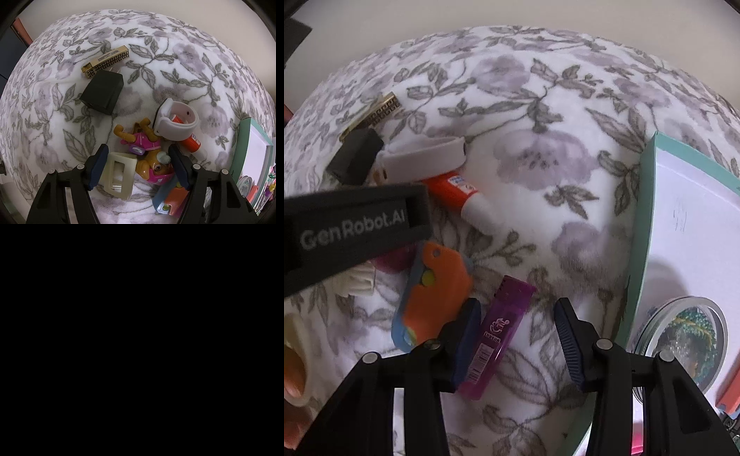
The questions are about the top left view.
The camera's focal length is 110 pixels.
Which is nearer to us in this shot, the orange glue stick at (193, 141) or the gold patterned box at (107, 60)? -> the orange glue stick
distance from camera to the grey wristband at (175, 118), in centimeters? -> roughly 10.9 cm
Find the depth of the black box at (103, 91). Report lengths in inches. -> roughly 4.7 in
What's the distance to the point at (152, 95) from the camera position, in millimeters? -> roughly 148 mm
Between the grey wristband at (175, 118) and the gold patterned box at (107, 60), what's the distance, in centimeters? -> roughly 13.2 cm
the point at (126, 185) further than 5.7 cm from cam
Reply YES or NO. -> YES
